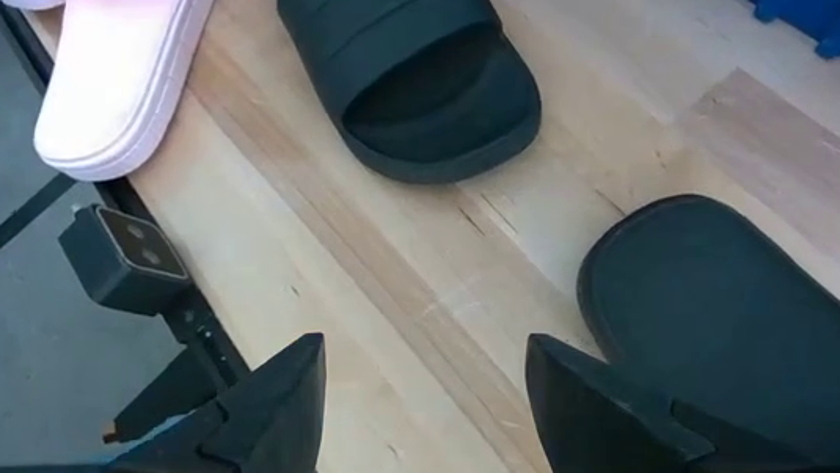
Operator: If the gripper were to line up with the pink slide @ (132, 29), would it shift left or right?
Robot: left
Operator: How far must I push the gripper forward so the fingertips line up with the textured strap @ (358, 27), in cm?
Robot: 15.7 centimeters
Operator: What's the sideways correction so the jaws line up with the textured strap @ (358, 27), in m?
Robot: left by 0.026 meters
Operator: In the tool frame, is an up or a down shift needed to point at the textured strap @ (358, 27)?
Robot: up
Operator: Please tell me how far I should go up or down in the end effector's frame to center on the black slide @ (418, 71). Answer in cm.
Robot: up by 5.8 centimeters
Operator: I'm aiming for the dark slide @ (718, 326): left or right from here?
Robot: right
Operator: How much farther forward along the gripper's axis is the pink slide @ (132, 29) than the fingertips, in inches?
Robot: 9.3 inches
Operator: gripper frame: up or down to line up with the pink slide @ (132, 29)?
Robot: up
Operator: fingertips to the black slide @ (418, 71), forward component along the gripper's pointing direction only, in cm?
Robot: 15.4 centimeters
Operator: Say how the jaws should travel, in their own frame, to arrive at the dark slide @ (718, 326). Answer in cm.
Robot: right by 11.1 centimeters, down by 3.0 centimeters, forward by 7.4 centimeters
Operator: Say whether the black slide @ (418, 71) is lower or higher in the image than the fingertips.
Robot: higher
